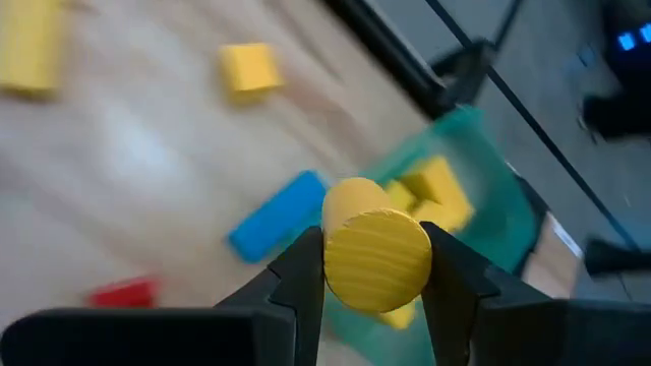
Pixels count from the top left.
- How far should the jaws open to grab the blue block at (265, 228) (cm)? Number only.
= 2.5
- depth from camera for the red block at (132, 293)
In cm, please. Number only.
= 16.9
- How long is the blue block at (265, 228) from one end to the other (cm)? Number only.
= 7.6
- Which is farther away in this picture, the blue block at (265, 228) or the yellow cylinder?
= blue block
